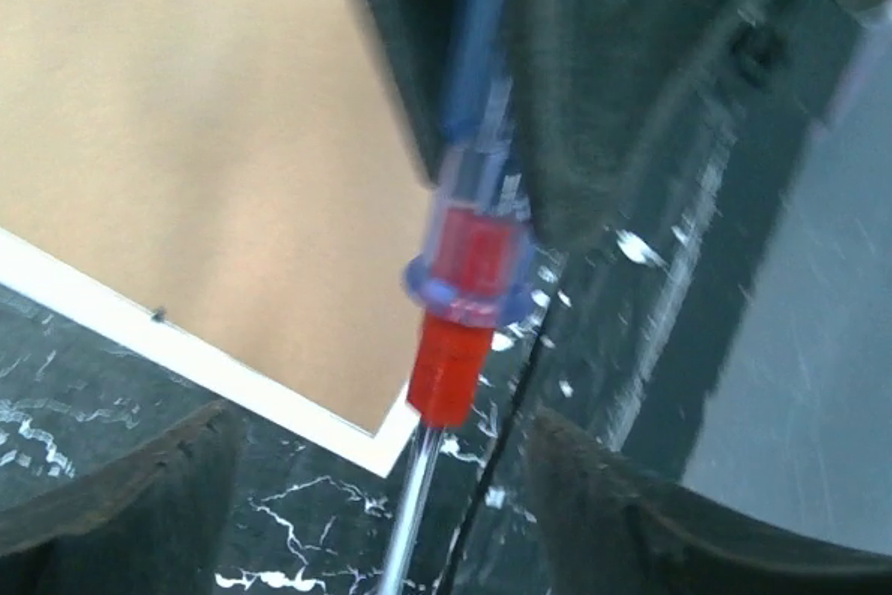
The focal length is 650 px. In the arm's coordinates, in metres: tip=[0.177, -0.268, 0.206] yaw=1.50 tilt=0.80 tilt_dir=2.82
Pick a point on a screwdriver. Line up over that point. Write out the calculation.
Screwdriver: pixel (469, 267)
Spot straight below the gripper: (296, 335)
Offset right in the picture ≈ 0.006 m
Offset up in the picture ≈ 0.033 m
Picture right, in the arm's axes = (cos(yaw), sin(yaw)) = (cos(1.50), sin(1.50)) = (0.071, 0.997)
Picture up, in the arm's axes = (-sin(yaw), cos(yaw)) = (-0.997, 0.071)
Move = offset right × picture right + offset up × picture up = 0.006 × (0.071, 0.997) + 0.033 × (-0.997, 0.071) = (-0.032, 0.008) m
New position = tip + move = (0.177, -0.268) + (-0.032, 0.008) = (0.145, -0.260) m
Length of the move = √((-0.032)² + 0.008²) = 0.033 m
Lined up to begin with (within 0.02 m)? 0.033 ≥ 0.02, so no
